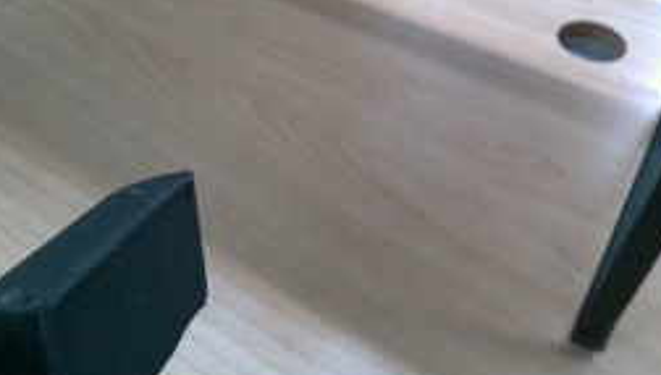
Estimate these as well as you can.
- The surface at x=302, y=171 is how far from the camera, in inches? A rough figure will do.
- Close to 13 inches.
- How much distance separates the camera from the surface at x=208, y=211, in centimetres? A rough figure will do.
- It's about 31 centimetres away.
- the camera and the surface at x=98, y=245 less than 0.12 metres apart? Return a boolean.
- true
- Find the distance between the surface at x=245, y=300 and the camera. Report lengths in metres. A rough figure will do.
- It's roughly 0.27 metres from the lens.
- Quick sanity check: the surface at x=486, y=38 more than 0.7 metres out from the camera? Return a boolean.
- false
